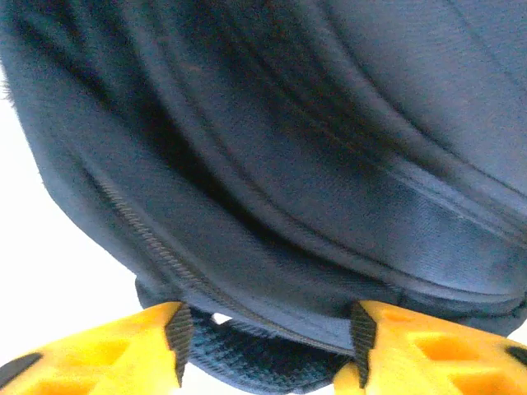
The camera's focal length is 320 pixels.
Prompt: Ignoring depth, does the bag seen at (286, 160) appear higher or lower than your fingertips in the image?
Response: higher

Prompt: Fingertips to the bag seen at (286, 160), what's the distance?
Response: ~2 in

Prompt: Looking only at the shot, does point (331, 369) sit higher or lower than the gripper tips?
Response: lower

